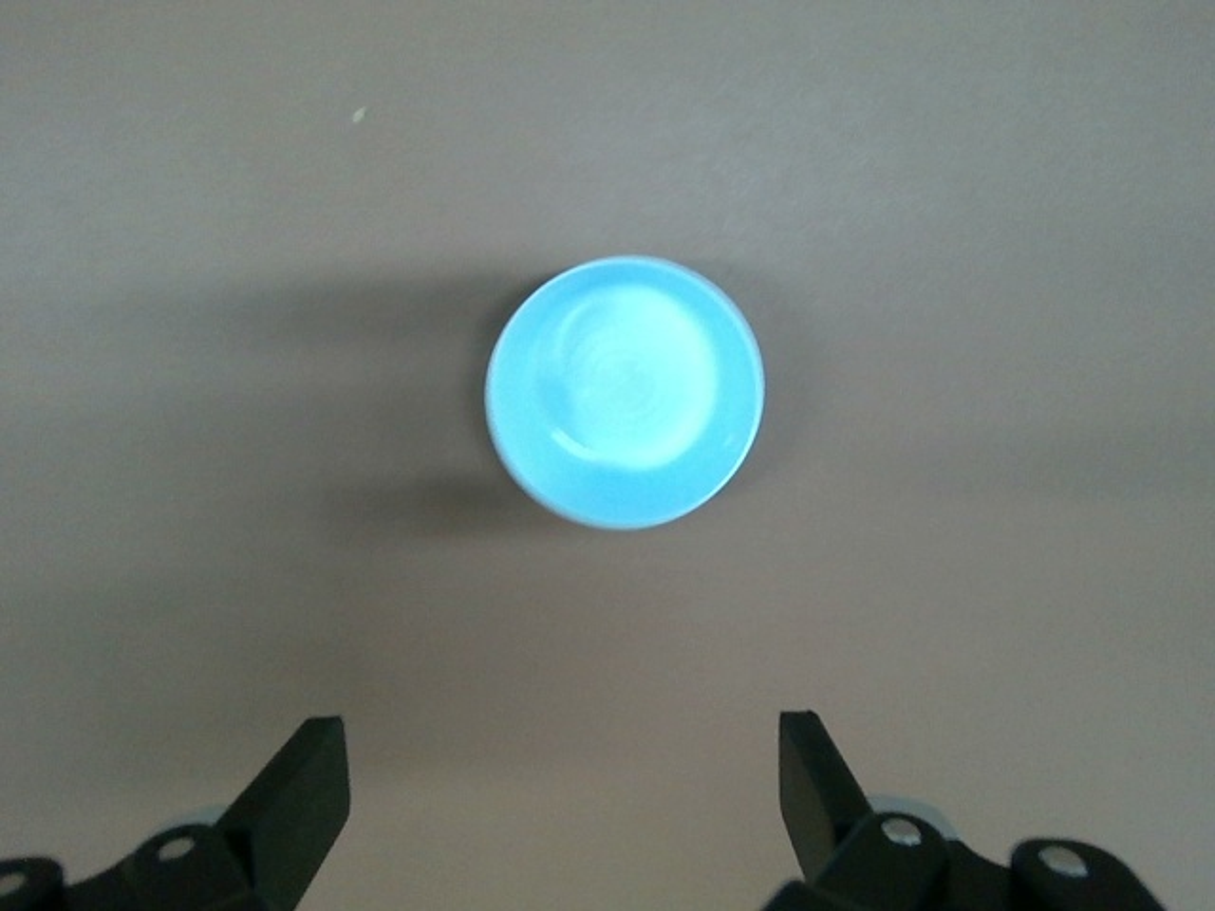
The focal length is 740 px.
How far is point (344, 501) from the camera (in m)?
0.376
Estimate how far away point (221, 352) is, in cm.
35.4
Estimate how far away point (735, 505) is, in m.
0.377
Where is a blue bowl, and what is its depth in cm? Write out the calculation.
Pixel: (627, 371)
Opposite edges: (486, 392), (762, 392)
Size in the image = 762 - 486 = 276 px
Real size ≈ 12.0 cm
Depth = focal length × real size / size in the image = 740 × 12.0 / 276 = 32.2 cm
